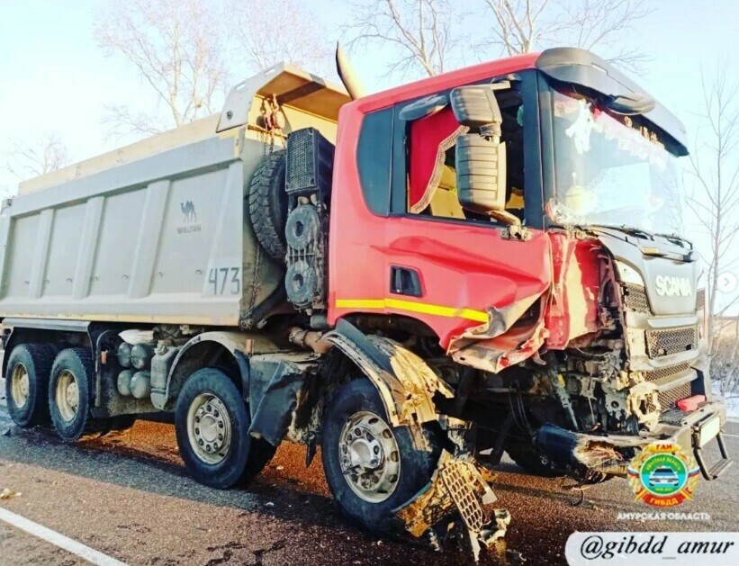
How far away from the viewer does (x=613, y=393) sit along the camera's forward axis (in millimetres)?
3309

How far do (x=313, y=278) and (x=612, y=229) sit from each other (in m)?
2.07

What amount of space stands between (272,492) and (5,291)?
6248 mm

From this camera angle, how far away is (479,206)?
129 inches

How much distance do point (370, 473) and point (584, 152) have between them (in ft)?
7.78

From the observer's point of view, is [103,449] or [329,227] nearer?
[329,227]

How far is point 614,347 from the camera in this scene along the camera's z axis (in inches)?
131

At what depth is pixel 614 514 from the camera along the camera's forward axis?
14.4ft

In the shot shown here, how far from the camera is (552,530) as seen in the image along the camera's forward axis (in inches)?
157

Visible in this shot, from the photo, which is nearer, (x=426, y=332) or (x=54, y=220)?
(x=426, y=332)

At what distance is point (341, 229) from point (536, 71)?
1.65m

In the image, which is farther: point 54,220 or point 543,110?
point 54,220

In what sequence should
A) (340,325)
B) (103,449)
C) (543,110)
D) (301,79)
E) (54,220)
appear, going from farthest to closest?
1. (54,220)
2. (103,449)
3. (301,79)
4. (340,325)
5. (543,110)

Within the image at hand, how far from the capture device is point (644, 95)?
397 cm

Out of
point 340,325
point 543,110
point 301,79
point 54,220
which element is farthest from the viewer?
point 54,220

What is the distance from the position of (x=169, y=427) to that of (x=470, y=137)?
5969mm

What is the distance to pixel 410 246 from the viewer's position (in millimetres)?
3934

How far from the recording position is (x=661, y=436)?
3293 millimetres

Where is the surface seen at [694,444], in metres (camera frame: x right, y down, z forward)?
(1.88, 0.93, 3.53)

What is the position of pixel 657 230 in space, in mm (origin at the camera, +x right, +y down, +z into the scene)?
(1983, -359, 4199)

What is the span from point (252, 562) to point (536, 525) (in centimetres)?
189

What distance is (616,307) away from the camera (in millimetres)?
3312

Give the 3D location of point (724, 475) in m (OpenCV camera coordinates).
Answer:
(3.15, 1.71, 5.42)
